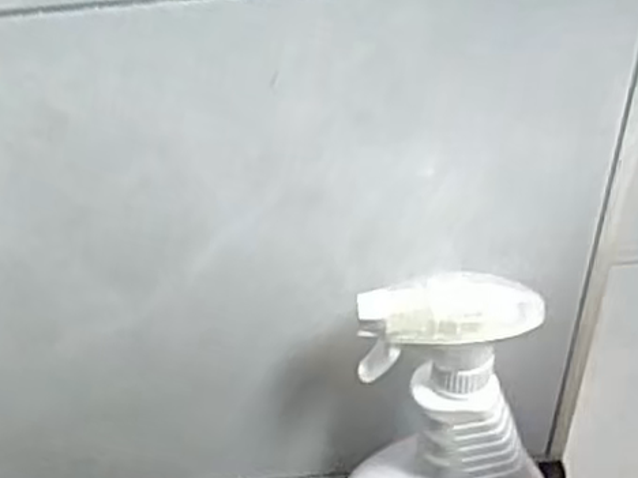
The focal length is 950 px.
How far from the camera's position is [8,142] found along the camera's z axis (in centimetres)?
45.0

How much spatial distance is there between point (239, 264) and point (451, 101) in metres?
0.140

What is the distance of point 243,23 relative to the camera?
42.2cm

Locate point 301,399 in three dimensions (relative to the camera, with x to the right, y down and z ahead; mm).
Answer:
(-11, 100, 582)

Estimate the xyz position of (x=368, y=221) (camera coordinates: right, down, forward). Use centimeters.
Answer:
(2.6, -0.9, 51.0)

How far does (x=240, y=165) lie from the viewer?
1.555 feet

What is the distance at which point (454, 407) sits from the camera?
19.38 inches

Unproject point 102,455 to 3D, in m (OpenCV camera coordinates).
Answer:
(-0.138, 0.139, 0.594)

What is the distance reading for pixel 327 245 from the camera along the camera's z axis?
1.692 ft

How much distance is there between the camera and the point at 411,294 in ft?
1.521

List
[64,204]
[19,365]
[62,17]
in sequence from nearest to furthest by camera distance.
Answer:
[62,17]
[64,204]
[19,365]

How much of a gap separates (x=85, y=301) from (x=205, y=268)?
0.069m

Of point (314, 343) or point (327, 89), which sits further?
point (314, 343)

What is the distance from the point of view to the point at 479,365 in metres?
0.477

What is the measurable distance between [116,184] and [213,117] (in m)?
0.061

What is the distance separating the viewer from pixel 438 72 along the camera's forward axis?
452mm

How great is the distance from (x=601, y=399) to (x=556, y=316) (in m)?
0.514

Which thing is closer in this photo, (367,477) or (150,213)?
(150,213)

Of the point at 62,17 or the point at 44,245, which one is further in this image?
the point at 44,245

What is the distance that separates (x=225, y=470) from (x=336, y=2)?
12.80 inches

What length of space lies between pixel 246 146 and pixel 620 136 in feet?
0.621

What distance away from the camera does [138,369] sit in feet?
1.811

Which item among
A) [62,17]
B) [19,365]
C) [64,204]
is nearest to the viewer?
[62,17]
